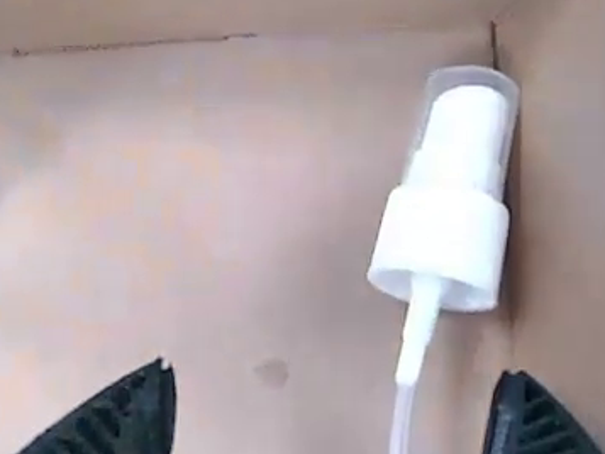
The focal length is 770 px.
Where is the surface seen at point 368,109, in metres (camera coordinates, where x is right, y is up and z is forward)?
(0.014, 0.024, 0.164)

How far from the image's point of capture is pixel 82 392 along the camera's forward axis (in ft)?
0.53

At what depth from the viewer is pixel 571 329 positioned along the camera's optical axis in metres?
0.14

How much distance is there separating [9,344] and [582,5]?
126 mm

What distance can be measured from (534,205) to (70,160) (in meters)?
0.10

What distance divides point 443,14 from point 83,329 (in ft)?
0.32

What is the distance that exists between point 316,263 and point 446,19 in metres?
0.06

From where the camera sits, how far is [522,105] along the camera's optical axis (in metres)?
0.16

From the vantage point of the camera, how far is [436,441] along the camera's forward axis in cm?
16.5

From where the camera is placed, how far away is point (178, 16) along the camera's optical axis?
0.490 feet

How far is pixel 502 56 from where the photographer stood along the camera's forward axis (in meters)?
0.17

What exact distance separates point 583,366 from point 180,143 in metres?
0.09

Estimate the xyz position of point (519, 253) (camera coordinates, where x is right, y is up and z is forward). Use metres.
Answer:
(0.045, -0.006, 0.164)

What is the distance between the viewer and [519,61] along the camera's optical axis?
15.8cm

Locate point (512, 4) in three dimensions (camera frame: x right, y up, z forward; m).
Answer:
(0.040, 0.043, 0.157)

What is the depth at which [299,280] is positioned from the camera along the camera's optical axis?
162 millimetres

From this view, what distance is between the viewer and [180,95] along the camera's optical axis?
0.16m
